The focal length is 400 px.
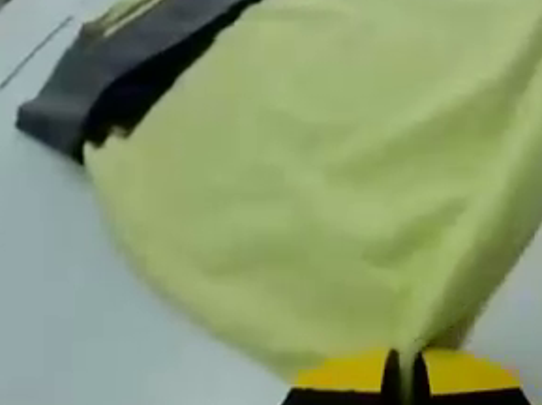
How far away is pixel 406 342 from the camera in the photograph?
11.5 cm

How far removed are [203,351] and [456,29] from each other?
8.19 inches

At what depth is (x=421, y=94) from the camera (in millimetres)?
171

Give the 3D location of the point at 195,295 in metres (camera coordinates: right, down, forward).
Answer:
(-0.032, 0.037, 0.160)

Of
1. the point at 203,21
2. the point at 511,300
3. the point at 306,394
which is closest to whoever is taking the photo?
the point at 306,394

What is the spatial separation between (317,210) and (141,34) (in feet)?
0.745

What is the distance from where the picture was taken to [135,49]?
10.84 inches

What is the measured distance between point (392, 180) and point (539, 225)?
0.061m

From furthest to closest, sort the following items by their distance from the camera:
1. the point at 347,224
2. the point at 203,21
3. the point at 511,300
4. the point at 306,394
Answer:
the point at 203,21, the point at 347,224, the point at 511,300, the point at 306,394

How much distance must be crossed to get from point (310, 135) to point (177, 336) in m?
0.106

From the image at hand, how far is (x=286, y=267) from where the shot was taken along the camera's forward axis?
148 millimetres

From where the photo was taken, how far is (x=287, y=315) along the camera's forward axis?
5.48 inches

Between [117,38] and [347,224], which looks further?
[117,38]

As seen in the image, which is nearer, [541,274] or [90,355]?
[541,274]

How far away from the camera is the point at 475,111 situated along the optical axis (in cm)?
15.3

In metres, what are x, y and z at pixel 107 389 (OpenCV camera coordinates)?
(-0.081, 0.082, 0.158)

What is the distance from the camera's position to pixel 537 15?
0.174 m

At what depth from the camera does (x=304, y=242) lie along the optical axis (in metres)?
0.149

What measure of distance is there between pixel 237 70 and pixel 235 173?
0.079 meters

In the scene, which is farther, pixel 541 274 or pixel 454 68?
pixel 454 68

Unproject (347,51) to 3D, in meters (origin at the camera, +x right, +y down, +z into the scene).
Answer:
(0.040, -0.084, 0.208)

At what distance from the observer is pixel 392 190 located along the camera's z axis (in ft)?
0.490

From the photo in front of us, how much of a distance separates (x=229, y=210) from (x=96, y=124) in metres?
0.129
